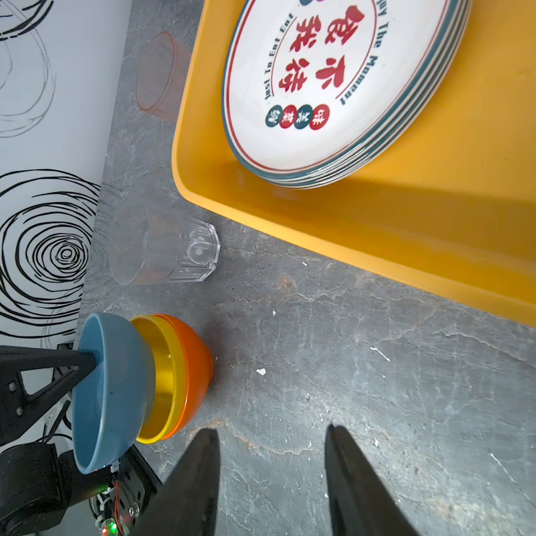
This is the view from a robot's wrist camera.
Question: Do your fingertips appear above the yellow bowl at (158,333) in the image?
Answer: No.

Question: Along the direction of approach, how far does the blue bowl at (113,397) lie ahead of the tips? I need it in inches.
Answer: About 4.2 in along the axis.

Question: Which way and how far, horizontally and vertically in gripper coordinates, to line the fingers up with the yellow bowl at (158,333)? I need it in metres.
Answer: Move the gripper 0.105 m left and 0.098 m down.

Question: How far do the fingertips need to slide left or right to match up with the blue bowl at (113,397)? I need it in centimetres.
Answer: It comes to 11.9 cm left.

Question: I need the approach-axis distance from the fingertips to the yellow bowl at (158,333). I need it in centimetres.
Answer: It's 17.7 cm.

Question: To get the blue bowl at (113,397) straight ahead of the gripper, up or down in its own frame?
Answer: In the end effector's frame, the vertical direction toward the blue bowl at (113,397) is down.

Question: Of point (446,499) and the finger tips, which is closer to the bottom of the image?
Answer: Point (446,499) is nearer the bottom of the image than the finger tips.

